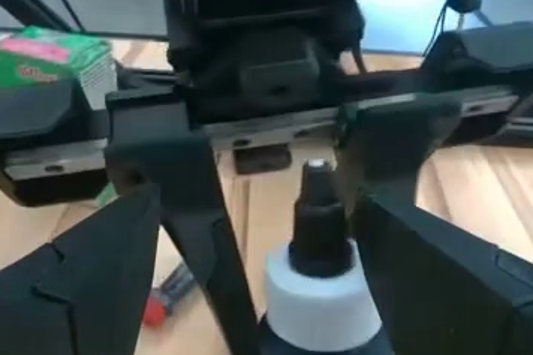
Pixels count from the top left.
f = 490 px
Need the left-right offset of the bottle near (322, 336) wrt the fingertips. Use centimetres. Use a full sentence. Laterally, the bottle near (322, 336) lies away from the gripper tips by 1.8 cm to the right.
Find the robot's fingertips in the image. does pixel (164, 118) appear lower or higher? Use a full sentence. Pixel (164, 118) is higher in the image.
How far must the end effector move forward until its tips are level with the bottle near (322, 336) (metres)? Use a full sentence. Measured along the approach axis, the fingertips are short of the bottle near (322, 336) by 0.008 m.
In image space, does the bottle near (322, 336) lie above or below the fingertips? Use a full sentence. The bottle near (322, 336) appears below the fingertips in the image.
